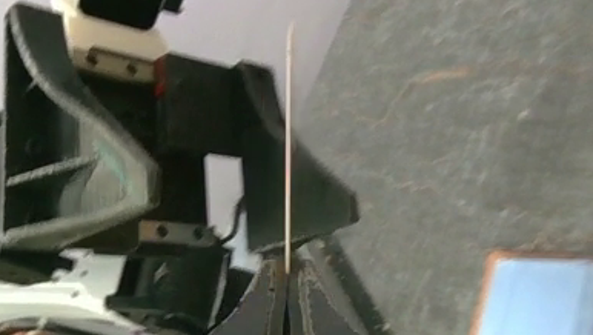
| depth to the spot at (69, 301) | 52 cm |
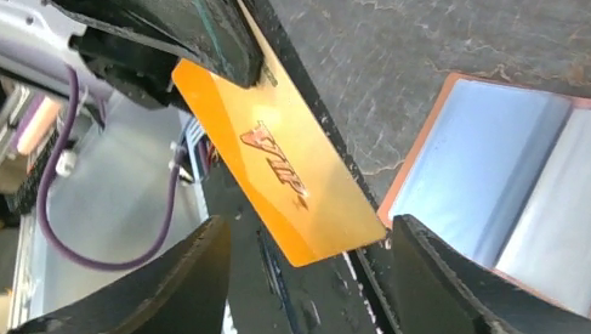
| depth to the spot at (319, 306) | 34 cm |
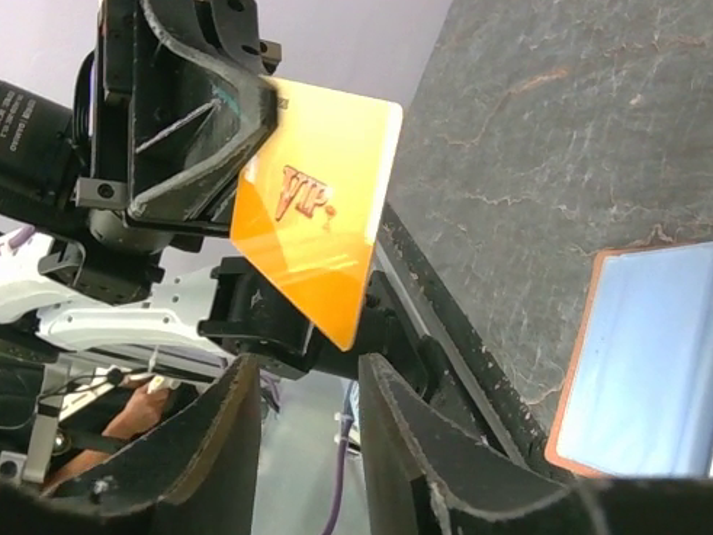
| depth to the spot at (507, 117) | 46 cm |
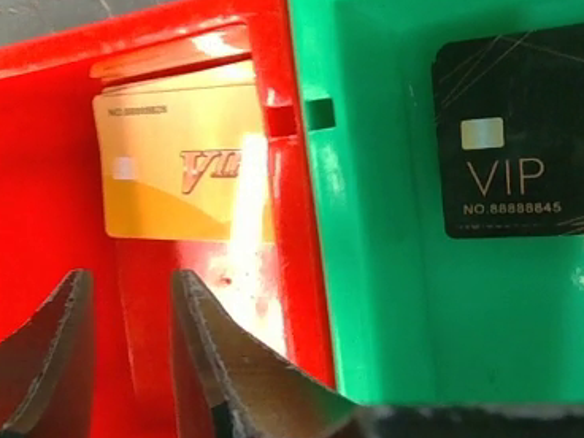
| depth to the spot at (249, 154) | 24 cm |
